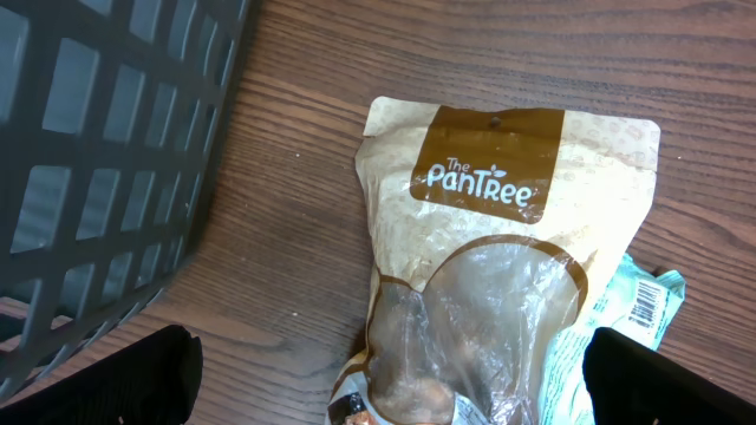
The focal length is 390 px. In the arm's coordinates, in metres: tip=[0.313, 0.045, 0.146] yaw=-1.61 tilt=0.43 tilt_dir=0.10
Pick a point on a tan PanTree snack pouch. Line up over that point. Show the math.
Tan PanTree snack pouch: pixel (510, 190)
Going straight down, the gripper lands at: (391, 270)
Offset right in the image ≈ 0.060 m
Offset up in the image ≈ 0.042 m
Image right, in the arm's axes = (cos(yaw), sin(yaw)) = (cos(-1.61), sin(-1.61)) = (-0.039, -0.999)
Image up, in the arm's axes = (-sin(yaw), cos(yaw)) = (0.999, -0.039)
Move = offset right × image right + offset up × image up = 0.060 × (-0.039, -0.999) + 0.042 × (0.999, -0.039) = (0.040, -0.062) m
Goal = tip + move = (0.313, 0.045) + (0.040, -0.062) = (0.353, -0.017) m
Length of the move = √(0.040² + (-0.062)²) = 0.074 m
Already lined up (within 0.02 m)? 0.074 ≥ 0.02, so no
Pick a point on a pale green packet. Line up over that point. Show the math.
Pale green packet: pixel (636, 306)
Going straight down, the gripper lands at: (391, 270)
Offset right in the image ≈ 0.138 m
Offset up in the image ≈ -0.022 m
Image right, in the arm's axes = (cos(yaw), sin(yaw)) = (cos(-1.61), sin(-1.61)) = (-0.039, -0.999)
Image up, in the arm's axes = (-sin(yaw), cos(yaw)) = (0.999, -0.039)
Move = offset right × image right + offset up × image up = 0.138 × (-0.039, -0.999) + (-0.022) × (0.999, -0.039) = (-0.027, -0.137) m
Goal = tip + move = (0.313, 0.045) + (-0.027, -0.137) = (0.286, -0.092) m
Length of the move = √((-0.027)² + (-0.137)²) = 0.140 m
Already lined up (within 0.02 m)? 0.140 ≥ 0.02, so no
